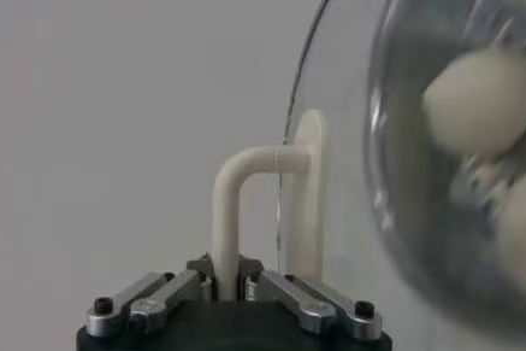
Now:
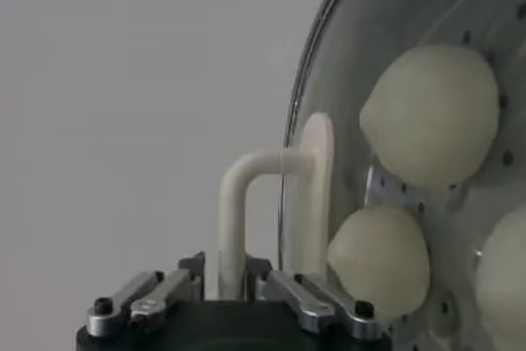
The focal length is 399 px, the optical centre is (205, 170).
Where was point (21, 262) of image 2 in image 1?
[83, 169]
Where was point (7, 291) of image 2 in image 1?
[67, 196]
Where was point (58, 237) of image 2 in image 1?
[120, 149]
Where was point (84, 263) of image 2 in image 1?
[143, 177]
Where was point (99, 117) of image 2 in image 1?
[171, 41]
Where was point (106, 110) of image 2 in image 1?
[178, 35]
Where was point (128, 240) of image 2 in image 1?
[186, 160]
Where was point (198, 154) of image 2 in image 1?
[260, 86]
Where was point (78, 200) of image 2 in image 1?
[143, 117]
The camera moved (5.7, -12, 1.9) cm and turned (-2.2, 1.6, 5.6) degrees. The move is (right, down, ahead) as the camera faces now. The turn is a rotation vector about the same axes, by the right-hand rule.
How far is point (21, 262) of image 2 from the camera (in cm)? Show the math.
In image 1: (83, 169)
Lens distortion: small
With the camera's turn undone = (83, 169) rotated by (2.2, -1.6, -5.6) degrees = (70, 166)
Disparity in y = 166 - 262 = -96 px
Pixels from centre = 166 - 170 = -4 px
Depth = (focal length · move down - pixels from centre · move ahead) / disparity = (399 · (-12) - (-4) · 1.9) / (-96) = (-4788 - (-7.6)) / (-96) = -4780.4 / (-96) = 49.8 cm
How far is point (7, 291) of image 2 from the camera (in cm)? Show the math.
In image 1: (67, 196)
Lens distortion: small
With the camera's turn undone = (67, 196) rotated by (2.2, -1.6, -5.6) degrees = (57, 195)
Disparity in y = 195 - 291 = -96 px
Pixels from centre = 195 - 170 = 25 px
Depth = (focal length · move down - pixels from centre · move ahead) / disparity = (399 · (-12) - 25 · 1.9) / (-96) = (-4788 - 47.5) / (-96) = -4835.5 / (-96) = 50.4 cm
